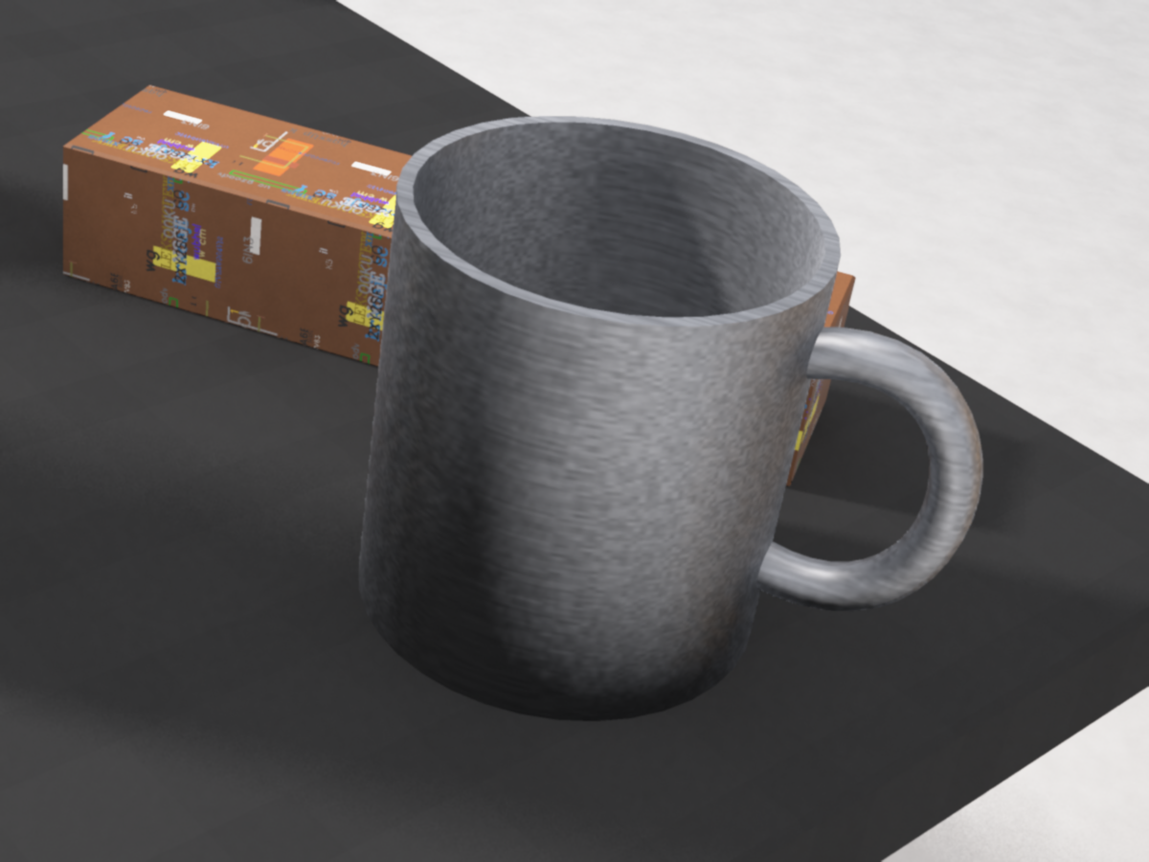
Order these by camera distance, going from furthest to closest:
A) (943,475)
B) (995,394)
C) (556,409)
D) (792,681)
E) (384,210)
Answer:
(995,394) → (384,210) → (792,681) → (943,475) → (556,409)

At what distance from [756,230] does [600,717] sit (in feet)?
0.338

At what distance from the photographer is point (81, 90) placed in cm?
59.2

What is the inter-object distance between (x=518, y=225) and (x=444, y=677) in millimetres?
96

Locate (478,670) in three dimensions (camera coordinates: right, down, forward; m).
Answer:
(-0.019, 0.046, 0.382)

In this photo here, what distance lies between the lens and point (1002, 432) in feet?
1.638

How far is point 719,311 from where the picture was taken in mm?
415

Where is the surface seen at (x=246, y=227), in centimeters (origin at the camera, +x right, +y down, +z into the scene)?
(-7.9, -4.9, 47.5)

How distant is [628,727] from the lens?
0.385 m

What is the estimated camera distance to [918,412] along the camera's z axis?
0.365 meters

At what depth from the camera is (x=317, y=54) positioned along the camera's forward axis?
0.639 metres

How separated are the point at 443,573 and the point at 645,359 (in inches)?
2.54

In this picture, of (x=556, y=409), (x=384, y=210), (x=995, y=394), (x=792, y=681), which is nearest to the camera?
(x=556, y=409)

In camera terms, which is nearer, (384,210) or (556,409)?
(556,409)

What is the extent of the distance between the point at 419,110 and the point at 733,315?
11.49 inches

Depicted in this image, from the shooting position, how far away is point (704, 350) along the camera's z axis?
13.46 inches

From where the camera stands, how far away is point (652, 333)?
33.8 cm

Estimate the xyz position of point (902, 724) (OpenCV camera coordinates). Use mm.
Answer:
(66, 59, 398)

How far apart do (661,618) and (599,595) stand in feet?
0.048

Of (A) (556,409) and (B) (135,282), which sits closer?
(A) (556,409)

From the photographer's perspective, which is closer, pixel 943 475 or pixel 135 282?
pixel 943 475

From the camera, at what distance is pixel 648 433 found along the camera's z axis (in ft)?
1.145
